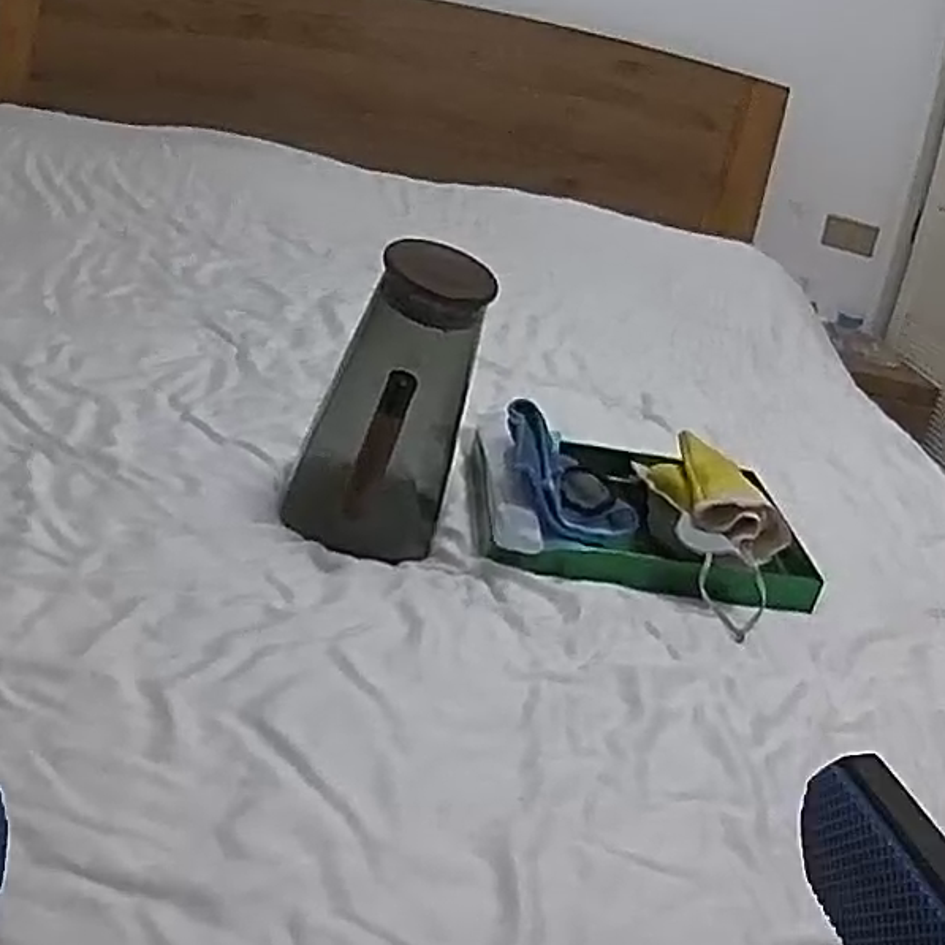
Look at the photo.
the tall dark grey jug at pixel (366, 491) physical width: 0.110 meters
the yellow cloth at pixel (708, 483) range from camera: 0.893 meters
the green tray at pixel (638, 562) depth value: 0.848 meters
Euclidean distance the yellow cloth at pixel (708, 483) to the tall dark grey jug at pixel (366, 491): 0.330 meters
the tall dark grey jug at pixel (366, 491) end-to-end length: 0.271 meters
